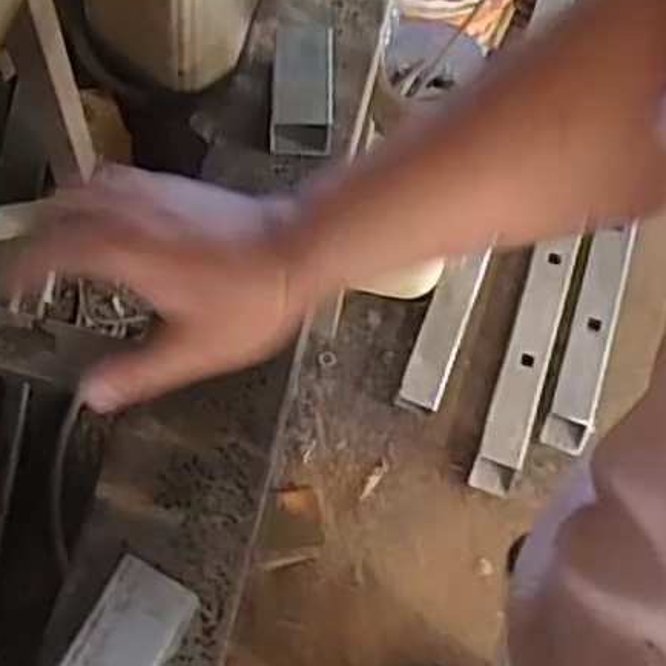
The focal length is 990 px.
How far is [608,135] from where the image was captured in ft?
1.51

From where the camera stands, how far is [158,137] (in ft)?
5.18

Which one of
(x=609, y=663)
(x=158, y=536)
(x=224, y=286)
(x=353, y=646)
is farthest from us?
(x=353, y=646)

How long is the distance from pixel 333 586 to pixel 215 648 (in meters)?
0.83

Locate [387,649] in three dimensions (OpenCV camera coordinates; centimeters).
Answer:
(6.7, 41.4, 137.2)

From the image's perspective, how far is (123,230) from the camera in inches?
18.30

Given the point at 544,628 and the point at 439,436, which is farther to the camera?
the point at 439,436

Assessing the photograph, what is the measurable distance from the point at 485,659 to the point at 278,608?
28.2 cm

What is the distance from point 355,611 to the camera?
1372mm

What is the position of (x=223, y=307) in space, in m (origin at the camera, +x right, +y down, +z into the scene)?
(-0.052, -0.012, 0.467)

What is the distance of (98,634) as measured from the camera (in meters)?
0.52

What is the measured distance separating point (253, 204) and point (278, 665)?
0.96 metres

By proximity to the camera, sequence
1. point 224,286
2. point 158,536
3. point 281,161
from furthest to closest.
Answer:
point 281,161
point 158,536
point 224,286

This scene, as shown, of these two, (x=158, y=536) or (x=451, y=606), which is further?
(x=451, y=606)

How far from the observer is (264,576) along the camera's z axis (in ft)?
4.42

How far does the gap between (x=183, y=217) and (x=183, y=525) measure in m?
0.20

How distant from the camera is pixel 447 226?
0.48 metres

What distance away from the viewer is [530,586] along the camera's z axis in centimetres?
49.8

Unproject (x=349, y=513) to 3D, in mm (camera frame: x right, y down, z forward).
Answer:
(18, 245, 1404)

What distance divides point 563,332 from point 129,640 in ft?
3.56

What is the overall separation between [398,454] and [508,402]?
170 millimetres

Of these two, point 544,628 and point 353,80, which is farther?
point 353,80

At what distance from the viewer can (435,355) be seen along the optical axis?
1.43 m
